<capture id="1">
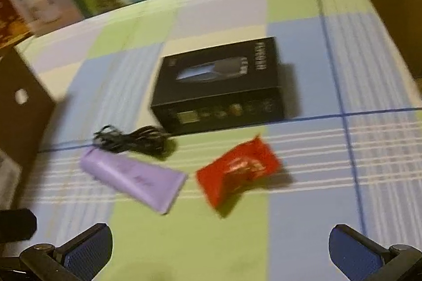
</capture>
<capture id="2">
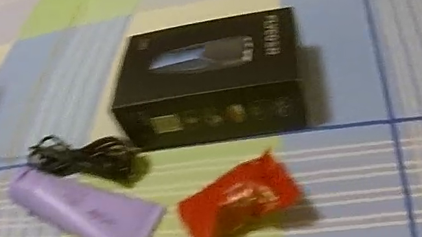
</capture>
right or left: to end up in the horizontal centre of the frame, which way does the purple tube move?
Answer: Right
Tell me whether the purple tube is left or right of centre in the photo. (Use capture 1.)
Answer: Left
